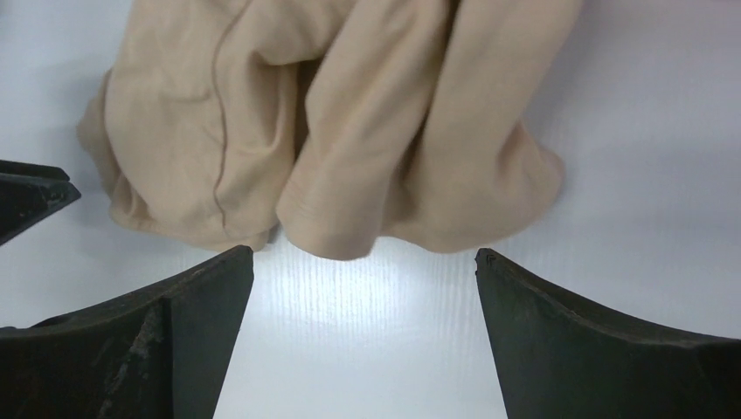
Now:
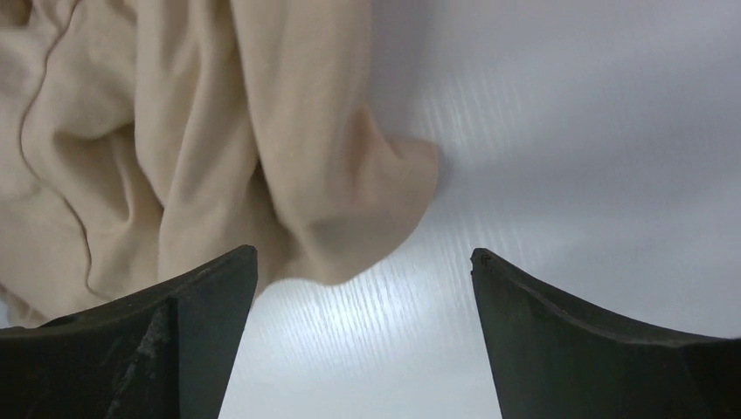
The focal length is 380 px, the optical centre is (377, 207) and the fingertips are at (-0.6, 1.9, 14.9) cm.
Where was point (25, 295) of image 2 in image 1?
[142, 189]
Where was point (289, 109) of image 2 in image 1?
[476, 89]
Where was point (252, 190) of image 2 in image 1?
[409, 149]
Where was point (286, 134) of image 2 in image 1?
[466, 110]
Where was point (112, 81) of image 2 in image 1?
[303, 20]
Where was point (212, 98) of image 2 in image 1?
[415, 59]
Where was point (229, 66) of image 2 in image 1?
[437, 37]
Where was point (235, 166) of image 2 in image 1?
[407, 124]
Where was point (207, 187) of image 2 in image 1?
[379, 136]
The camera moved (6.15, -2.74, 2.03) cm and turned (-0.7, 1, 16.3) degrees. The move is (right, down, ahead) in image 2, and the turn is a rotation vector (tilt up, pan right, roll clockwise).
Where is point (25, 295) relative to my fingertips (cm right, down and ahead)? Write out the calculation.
Same point in image 1: (142, 189)
Lens distortion: small
With the camera's turn undone = (142, 189) rotated by (0.7, -1, -16.3) degrees = (137, 253)
Parallax in x = 137 − 25 = 112 px
Pixels from centre = 137 − 377 = -240 px
Depth = (focal length × move right − pixels from centre × move ahead) ÷ parallax = (380 × 6.15 − (-240) × 2.03) ÷ 112 = (2337 − (-487.2)) ÷ 112 = 2824.2 ÷ 112 = 25.2 cm
Right of the camera ≈ -23.6 cm
Down from the camera ≈ 5.9 cm
From the fingertips = (right, down, depth) − fingertips = (-23.6, 5.9, 25.2) − (-0.6, 1.9, 14.9) = (-23.0, 4.0, 10.3) cm
Between the fingers? no
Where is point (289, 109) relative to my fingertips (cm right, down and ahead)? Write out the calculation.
Same point in image 1: (476, 89)
Lens distortion: small
With the camera's turn undone = (476, 89) rotated by (0.7, -1, -16.3) degrees = (432, 62)
Parallax in x = 432 − 289 = 143 px
Pixels from centre = 432 − 377 = 55 px
Depth = (focal length × move right − pixels from centre × move ahead) ÷ parallax = (380 × 6.15 − 55 × 2.03) ÷ 143 = (2337 − 111.65) ÷ 143 = 2225.35 ÷ 143 = 15.6 cm
Right of the camera = (x − centre x) × depth ÷ focal length = (289 − 377) × 15.6 ÷ 380 = -3.6 cm
Down from the camera = (y − centre y) × depth ÷ focal length = (109 − 207) × 15.6 ÷ 380 = -4.0 cm
From the fingertips = (right, down, depth) − fingertips = (-3.6, -4.0, 15.6) − (-0.6, 1.9, 14.9) = (-3.0, -5.9, 0.7) cm
Between the fingers? no
